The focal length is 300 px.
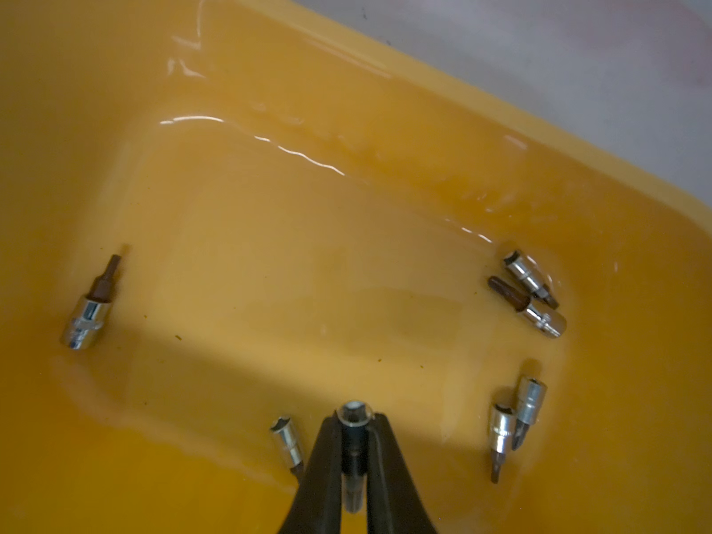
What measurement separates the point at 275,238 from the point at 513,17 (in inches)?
6.03

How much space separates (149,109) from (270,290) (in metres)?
0.086

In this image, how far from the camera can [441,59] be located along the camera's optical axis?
143 millimetres

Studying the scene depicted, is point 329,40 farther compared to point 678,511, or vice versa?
point 678,511

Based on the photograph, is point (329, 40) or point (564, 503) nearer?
point (329, 40)

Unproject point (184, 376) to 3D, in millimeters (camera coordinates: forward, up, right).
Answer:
(134, -46, -77)

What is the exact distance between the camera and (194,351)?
134 mm

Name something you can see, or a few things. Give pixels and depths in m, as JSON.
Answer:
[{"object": "box floor", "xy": [299, 231], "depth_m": 0.135}]

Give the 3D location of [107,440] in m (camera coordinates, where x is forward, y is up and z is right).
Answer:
(0.123, -0.067, -0.103)

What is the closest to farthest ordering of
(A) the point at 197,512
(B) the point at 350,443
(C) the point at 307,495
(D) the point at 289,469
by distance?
(C) the point at 307,495 < (B) the point at 350,443 < (A) the point at 197,512 < (D) the point at 289,469

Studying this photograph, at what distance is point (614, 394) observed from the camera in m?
0.120

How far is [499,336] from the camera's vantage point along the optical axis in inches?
5.68

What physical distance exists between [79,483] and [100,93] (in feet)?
0.425

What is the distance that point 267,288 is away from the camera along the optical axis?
135mm

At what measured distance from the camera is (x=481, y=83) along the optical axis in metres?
0.145

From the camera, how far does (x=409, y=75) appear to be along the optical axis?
0.075 metres

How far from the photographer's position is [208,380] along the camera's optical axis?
0.135 metres

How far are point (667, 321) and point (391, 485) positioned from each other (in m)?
0.106
